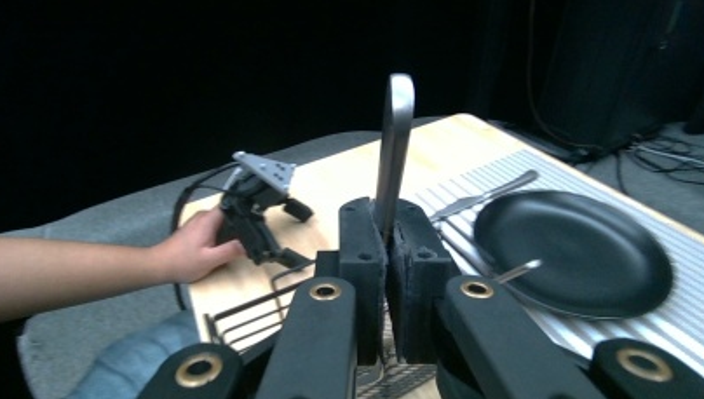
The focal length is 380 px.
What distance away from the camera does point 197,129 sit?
48.89 inches

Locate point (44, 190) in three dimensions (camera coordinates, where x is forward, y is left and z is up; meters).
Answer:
(1.114, 0.924, 0.026)

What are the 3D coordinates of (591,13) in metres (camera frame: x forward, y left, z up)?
(1.410, -0.887, 0.691)

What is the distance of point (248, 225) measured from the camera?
0.435 meters

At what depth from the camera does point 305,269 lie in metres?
0.479

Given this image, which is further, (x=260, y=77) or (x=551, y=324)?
(x=260, y=77)

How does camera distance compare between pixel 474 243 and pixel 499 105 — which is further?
pixel 499 105

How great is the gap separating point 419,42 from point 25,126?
1.315 m

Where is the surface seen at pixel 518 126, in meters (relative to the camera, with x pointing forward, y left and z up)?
(1.848, -0.807, 0.355)

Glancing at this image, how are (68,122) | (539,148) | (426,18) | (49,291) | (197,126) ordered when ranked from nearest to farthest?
(49,291) < (68,122) < (197,126) < (426,18) < (539,148)

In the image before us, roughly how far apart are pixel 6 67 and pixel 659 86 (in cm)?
227.3

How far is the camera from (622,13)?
1.338 metres

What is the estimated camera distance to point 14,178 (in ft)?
3.472

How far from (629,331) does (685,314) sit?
69mm

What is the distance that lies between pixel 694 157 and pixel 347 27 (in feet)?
5.491

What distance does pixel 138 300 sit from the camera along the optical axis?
1.253m

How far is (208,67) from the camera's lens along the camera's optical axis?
114.4 centimetres

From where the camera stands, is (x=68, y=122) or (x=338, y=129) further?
(x=338, y=129)

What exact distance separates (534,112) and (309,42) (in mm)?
1097

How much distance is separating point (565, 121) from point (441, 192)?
1.420m

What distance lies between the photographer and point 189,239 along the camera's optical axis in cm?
45.7

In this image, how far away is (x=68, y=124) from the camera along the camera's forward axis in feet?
3.450

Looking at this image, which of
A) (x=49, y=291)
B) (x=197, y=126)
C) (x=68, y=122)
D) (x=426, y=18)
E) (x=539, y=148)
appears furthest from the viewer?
(x=539, y=148)
